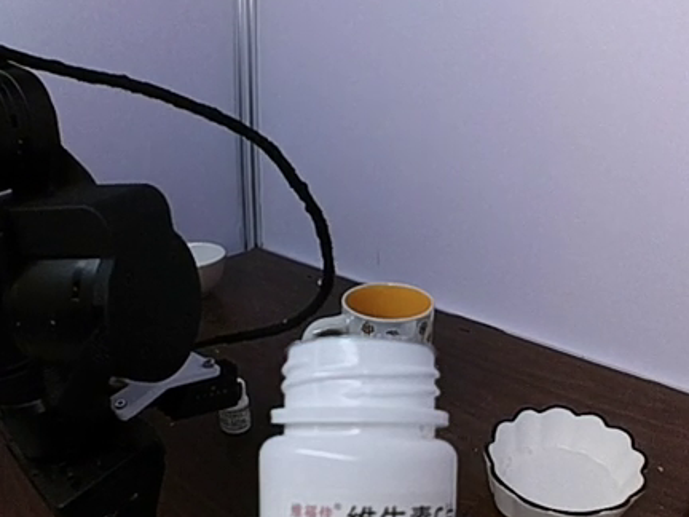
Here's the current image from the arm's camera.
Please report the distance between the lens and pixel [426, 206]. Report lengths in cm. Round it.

78

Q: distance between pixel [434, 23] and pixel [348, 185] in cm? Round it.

30

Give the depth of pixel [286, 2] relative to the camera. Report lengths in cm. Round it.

88

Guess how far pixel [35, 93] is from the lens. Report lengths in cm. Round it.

21

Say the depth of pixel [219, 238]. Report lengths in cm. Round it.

104

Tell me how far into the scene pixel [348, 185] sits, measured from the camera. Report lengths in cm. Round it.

88

